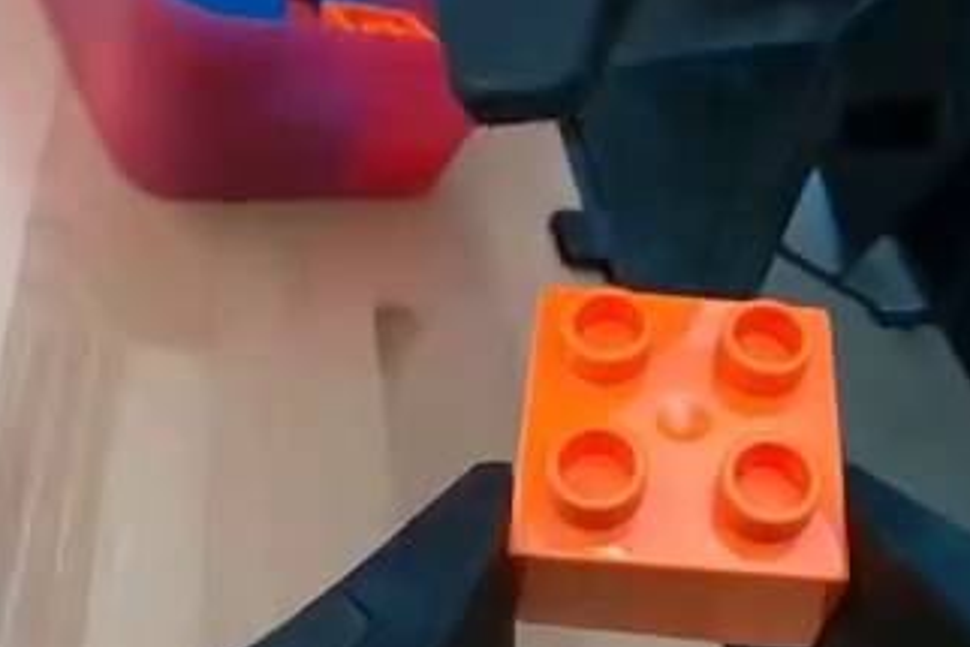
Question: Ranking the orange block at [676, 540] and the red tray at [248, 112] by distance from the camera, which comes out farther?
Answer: red tray

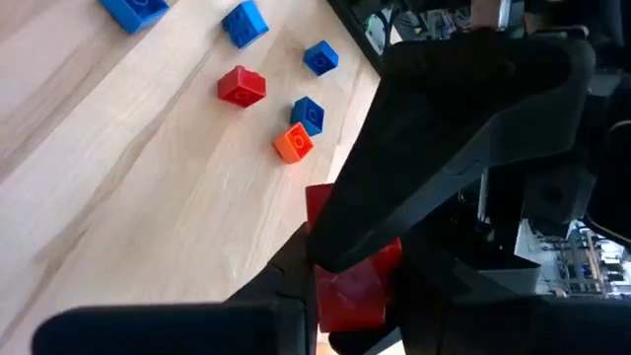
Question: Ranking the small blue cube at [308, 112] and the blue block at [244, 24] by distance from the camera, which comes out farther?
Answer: small blue cube

